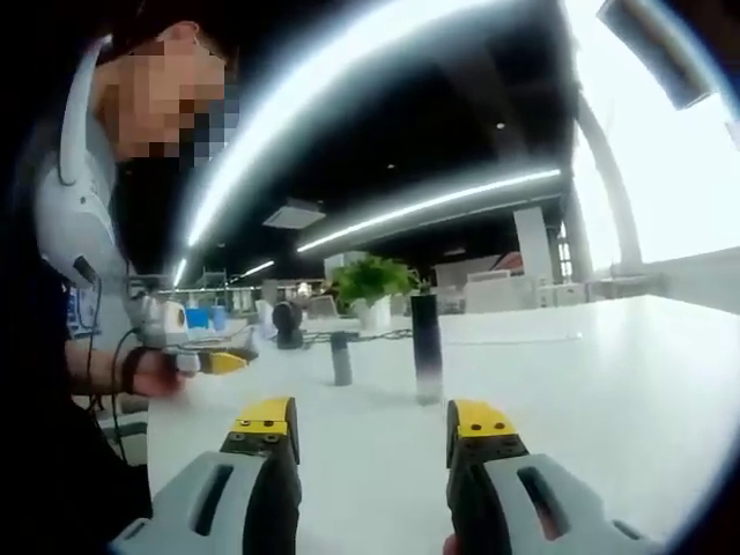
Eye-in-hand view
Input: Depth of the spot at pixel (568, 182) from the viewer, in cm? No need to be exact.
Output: 317 cm
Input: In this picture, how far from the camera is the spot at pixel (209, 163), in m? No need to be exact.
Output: 2.12 m
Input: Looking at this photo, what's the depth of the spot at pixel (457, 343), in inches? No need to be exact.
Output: 21 in
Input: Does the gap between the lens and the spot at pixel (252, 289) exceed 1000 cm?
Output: nope
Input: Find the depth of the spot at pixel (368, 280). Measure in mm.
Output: 966 mm
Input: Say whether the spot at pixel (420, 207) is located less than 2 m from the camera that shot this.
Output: nope
